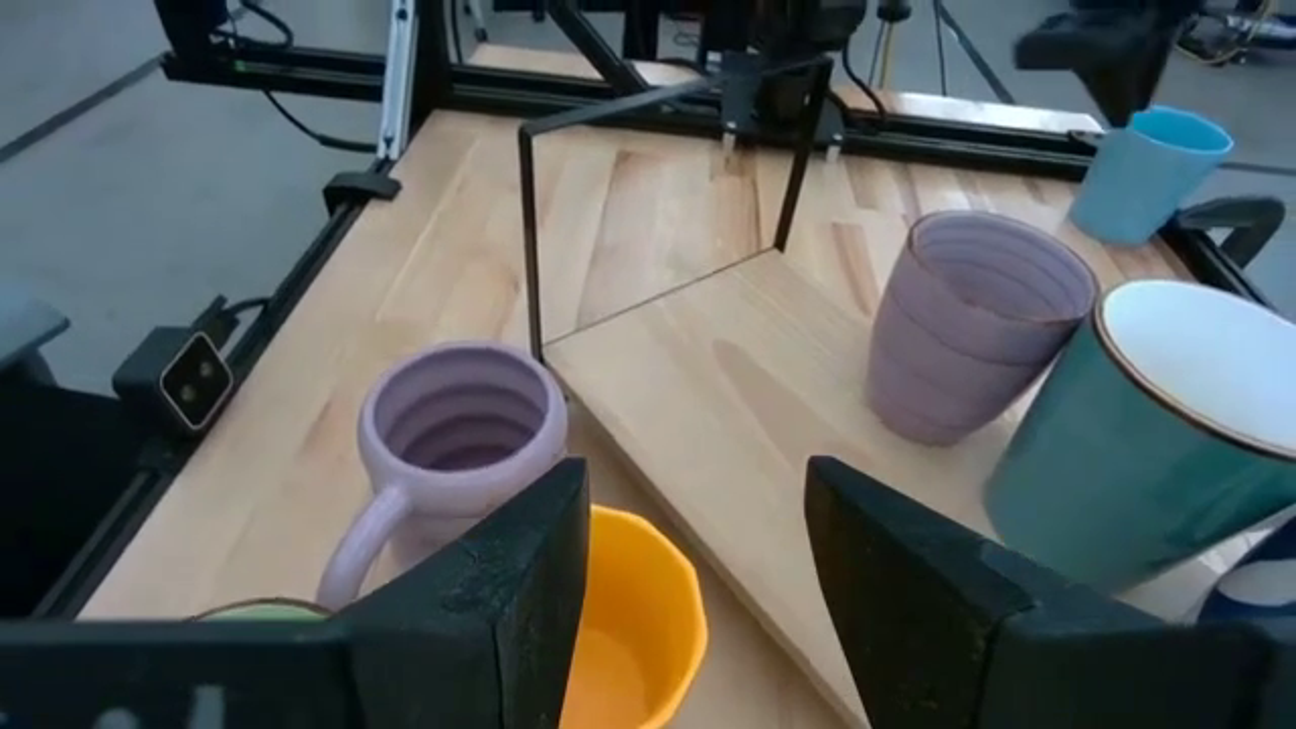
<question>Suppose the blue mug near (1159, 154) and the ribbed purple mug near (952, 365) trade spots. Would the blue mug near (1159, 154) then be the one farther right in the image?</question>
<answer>no</answer>
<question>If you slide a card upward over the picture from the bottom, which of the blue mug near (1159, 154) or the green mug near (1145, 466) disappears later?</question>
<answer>the blue mug</answer>
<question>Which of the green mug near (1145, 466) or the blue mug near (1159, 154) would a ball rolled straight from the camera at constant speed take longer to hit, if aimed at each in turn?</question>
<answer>the blue mug</answer>
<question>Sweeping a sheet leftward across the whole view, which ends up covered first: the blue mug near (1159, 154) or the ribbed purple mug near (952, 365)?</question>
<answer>the blue mug</answer>
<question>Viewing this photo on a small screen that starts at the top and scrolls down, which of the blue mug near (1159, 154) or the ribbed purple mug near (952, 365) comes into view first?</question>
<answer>the blue mug</answer>
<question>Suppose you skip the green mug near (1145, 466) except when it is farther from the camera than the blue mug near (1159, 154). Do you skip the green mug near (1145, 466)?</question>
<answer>yes</answer>
